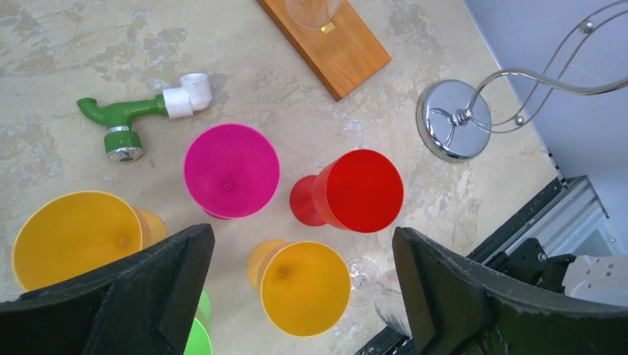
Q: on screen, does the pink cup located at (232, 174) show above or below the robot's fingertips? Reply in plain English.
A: The pink cup located at (232, 174) appears above the robot's fingertips in the image.
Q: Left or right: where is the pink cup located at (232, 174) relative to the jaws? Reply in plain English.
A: The pink cup located at (232, 174) lies to the gripper's left.
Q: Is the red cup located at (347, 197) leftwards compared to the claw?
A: No.
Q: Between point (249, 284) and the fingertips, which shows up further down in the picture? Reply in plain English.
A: Point (249, 284) is further down in the picture.
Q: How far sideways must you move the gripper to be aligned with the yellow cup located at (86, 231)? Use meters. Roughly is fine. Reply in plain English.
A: To be in line with the yellow cup located at (86, 231), the fingertips should slide 0.21 meters to the left.
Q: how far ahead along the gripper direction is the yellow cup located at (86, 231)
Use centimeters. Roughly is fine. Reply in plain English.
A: The gripper's remaining advance to be level with the yellow cup located at (86, 231) is 8 centimeters.
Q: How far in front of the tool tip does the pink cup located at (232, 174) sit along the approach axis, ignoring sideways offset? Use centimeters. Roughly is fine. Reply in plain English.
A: Along the gripper's pointing direction, the pink cup located at (232, 174) lies ahead of the fingertips by 17 centimeters.
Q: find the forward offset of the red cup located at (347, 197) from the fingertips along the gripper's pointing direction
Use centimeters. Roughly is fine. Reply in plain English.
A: Projected onto the approach axis, the distance from the fingertips to the red cup located at (347, 197) comes to 16 centimeters.
